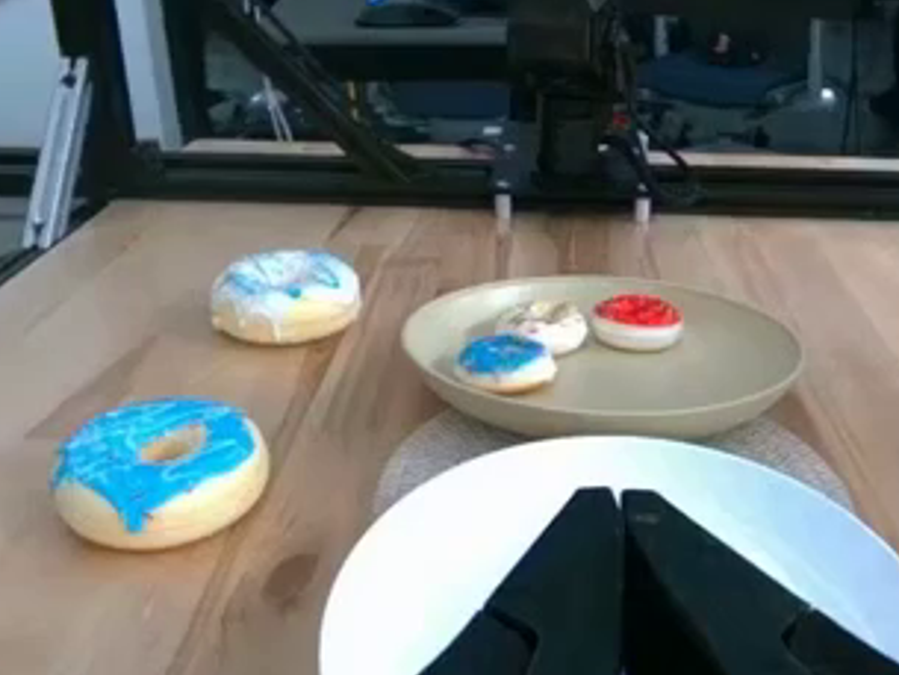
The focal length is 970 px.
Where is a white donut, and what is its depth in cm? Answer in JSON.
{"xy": [287, 296], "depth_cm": 52.5}
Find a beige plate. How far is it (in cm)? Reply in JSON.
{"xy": [641, 378], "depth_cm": 48.3}
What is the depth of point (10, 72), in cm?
296.8
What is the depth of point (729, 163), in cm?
84.6
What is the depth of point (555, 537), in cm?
9.1
